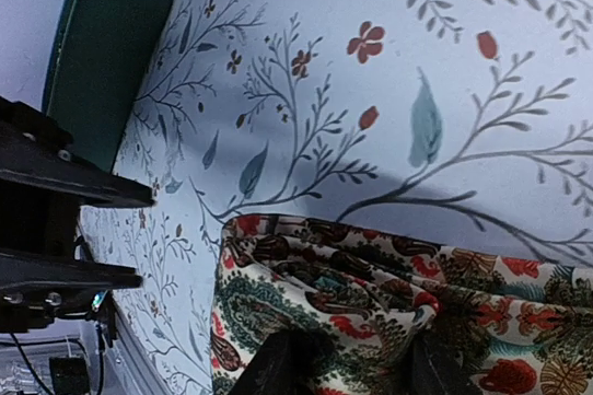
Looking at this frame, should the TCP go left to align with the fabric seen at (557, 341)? no
